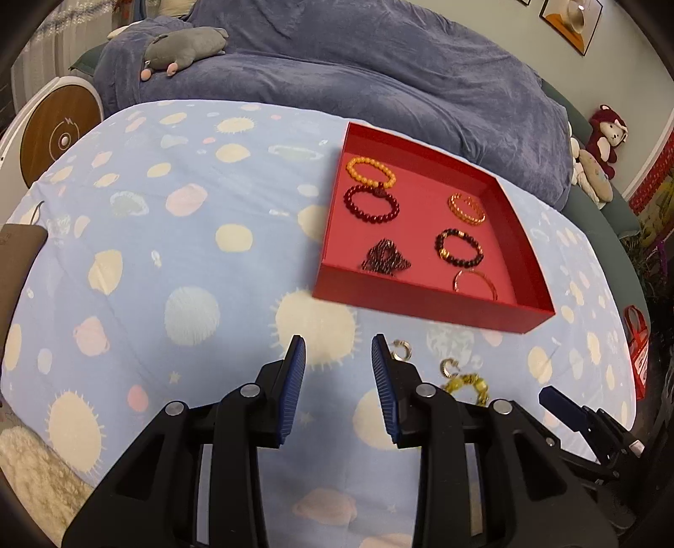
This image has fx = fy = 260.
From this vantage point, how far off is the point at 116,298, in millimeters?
The depth is 155 mm.
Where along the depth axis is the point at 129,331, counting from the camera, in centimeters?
14.6 cm from the camera.
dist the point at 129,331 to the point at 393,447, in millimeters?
Around 211 mm, point to point.
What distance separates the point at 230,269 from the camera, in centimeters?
Its depth is about 19.9 cm.
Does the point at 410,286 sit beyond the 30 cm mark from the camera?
no
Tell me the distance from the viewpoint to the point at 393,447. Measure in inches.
5.9 in.
